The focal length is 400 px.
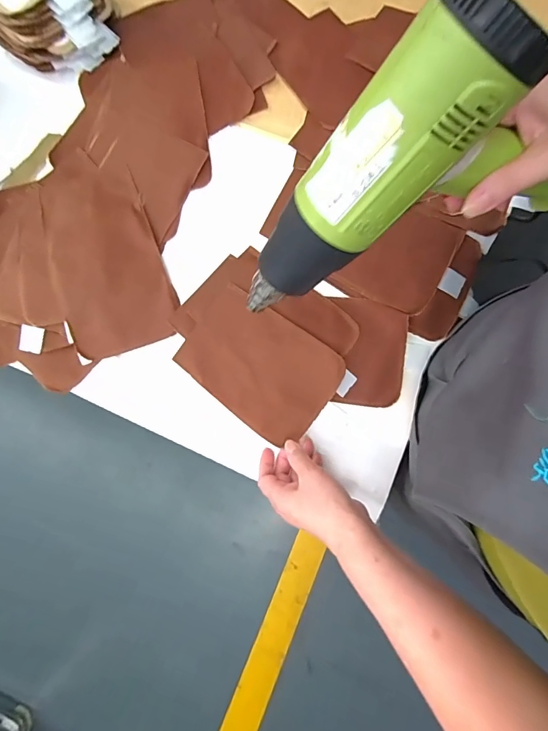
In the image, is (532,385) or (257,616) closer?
(532,385)

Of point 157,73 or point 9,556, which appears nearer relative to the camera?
point 157,73

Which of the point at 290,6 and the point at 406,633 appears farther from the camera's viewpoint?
the point at 290,6

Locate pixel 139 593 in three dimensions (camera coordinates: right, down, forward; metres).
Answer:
(-0.559, 0.935, 1.810)

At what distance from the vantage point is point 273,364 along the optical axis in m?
0.501

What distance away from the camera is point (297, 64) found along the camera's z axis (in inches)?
21.00

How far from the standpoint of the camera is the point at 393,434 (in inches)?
19.91

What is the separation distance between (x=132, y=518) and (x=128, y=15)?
1876mm

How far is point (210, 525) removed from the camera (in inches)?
79.15

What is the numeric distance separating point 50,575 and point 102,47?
187.2cm

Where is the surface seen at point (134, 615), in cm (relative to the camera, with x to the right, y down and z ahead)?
(-55.6, 98.7, 175.1)

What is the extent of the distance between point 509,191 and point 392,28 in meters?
0.483

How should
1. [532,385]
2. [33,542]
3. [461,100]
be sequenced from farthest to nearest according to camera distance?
[33,542] > [532,385] > [461,100]

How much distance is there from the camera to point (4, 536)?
68.63 inches

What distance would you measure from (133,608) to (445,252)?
186.4 cm

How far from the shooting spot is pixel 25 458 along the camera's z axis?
6.190ft

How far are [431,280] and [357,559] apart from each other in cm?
33.6

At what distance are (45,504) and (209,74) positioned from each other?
6.275 ft

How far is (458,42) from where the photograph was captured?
170mm

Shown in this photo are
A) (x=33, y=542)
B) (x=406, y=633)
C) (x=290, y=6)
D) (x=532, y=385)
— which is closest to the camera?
(x=532, y=385)

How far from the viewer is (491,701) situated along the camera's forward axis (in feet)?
0.970

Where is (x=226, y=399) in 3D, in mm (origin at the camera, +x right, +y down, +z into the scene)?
(-57, 37, 504)

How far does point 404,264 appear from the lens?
1.655ft
